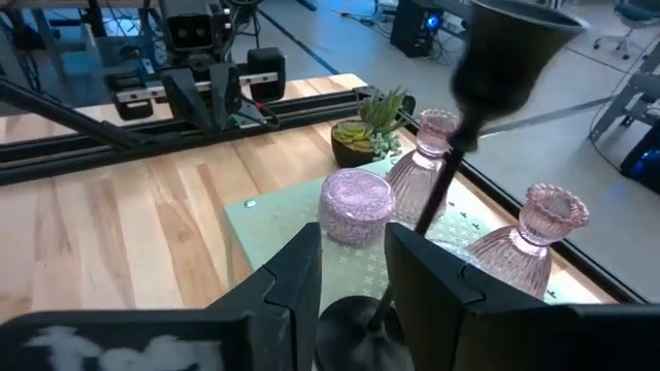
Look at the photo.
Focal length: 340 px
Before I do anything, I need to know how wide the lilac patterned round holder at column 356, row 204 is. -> 0.058 m
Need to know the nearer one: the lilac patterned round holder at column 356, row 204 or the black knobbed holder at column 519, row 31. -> the black knobbed holder
